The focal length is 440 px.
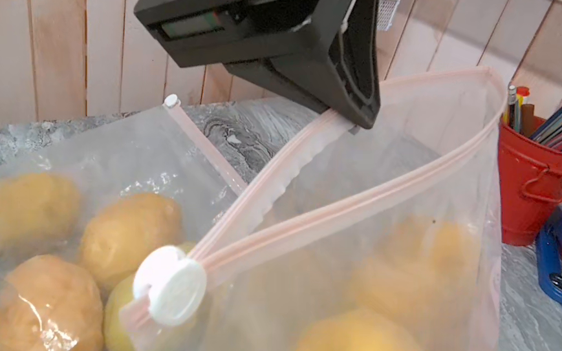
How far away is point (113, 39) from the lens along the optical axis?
591mm

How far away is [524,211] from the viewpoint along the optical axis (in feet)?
1.687

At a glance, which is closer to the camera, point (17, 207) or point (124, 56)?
point (17, 207)

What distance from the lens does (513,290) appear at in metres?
0.465

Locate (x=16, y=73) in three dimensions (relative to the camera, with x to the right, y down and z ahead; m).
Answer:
(-0.347, -0.125, 0.539)

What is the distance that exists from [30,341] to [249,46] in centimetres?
20.6

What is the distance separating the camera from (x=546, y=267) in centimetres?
49.3

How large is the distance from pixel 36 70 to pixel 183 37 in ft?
1.610

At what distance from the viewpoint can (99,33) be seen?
57.6cm

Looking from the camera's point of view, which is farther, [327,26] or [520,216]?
[520,216]

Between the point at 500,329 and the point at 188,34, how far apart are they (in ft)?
1.268

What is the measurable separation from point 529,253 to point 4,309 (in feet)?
1.740

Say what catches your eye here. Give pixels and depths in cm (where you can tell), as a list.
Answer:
- upright zipper bag (354, 332)
- white slider (171, 286): 10.0 cm

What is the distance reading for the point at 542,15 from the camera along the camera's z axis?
1.968 feet

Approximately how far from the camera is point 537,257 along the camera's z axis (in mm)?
520

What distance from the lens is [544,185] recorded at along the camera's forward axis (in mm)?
495

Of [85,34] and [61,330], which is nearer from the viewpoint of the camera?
[61,330]

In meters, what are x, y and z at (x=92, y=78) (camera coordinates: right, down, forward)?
(-0.273, -0.130, 0.602)
